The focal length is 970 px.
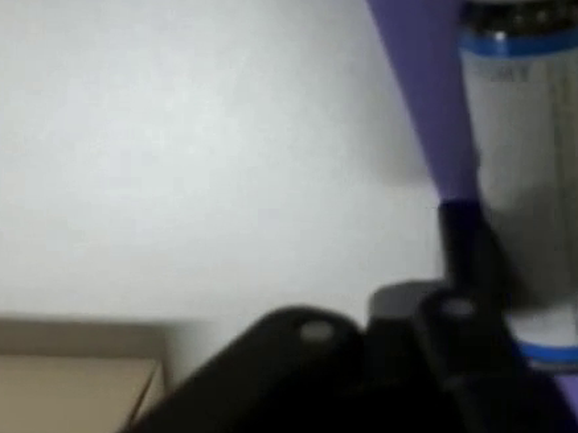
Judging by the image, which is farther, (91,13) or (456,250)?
(91,13)

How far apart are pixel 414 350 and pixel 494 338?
0.011m

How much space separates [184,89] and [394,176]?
0.135 ft

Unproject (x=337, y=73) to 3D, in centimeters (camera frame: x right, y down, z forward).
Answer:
(0.9, -2.5, 17.0)

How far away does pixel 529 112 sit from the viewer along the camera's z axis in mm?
142

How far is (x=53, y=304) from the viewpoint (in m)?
0.204

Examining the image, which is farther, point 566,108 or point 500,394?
point 566,108

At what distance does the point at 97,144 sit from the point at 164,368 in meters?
0.051

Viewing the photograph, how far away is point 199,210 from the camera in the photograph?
0.188m

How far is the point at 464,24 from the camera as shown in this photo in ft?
0.478

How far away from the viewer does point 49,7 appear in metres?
0.174

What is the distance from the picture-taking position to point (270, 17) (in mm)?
167

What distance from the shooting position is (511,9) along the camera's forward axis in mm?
138

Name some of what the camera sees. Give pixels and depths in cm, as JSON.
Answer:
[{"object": "small white-capped bottle", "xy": [549, 141], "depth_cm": 14.3}]

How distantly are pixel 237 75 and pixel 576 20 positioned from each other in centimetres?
6.3

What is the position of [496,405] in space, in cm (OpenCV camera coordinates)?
(2.1, 1.9, 9.8)

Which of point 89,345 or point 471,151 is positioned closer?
point 471,151

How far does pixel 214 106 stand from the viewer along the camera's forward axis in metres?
0.177
